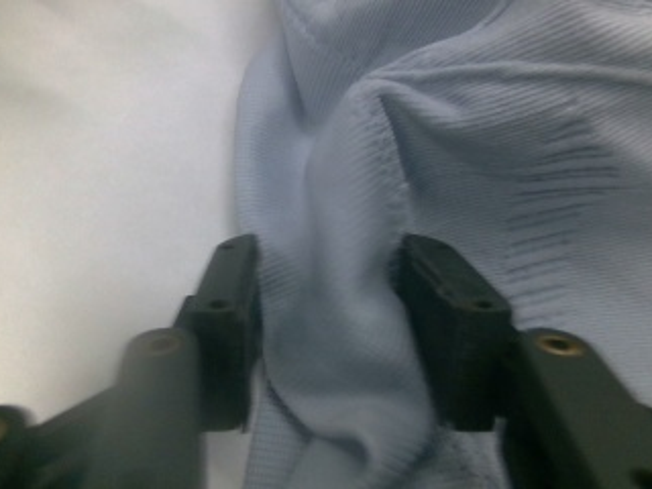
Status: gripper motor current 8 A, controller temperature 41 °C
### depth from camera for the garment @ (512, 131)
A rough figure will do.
95 millimetres.

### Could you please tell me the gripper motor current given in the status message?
8 A

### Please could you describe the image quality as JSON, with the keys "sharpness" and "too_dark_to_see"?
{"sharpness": "somewhat soft and blurry", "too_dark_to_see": false}

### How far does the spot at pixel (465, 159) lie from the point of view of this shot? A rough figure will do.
100 millimetres.

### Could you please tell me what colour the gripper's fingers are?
The gripper's fingers are a dark grey, close to black.

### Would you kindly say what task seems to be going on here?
The gripper seems to be grasping or handling a piece of fabric, perhaps to move or fold it.

